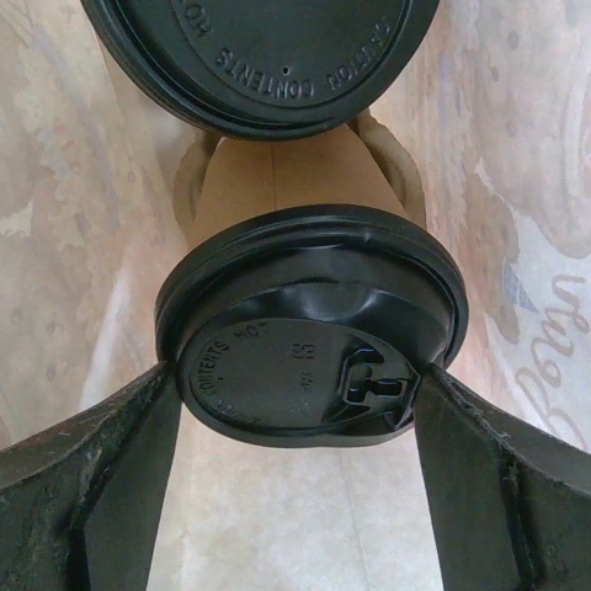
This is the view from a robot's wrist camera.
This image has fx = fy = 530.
(1) Can you estimate how wide the black lid seen at (313, 302) actually is? Answer in millimeters.
Solution: 83 mm
(2) Depth estimate for the black lid seen at (313, 302), please. Answer in millimeters.
Solution: 124 mm
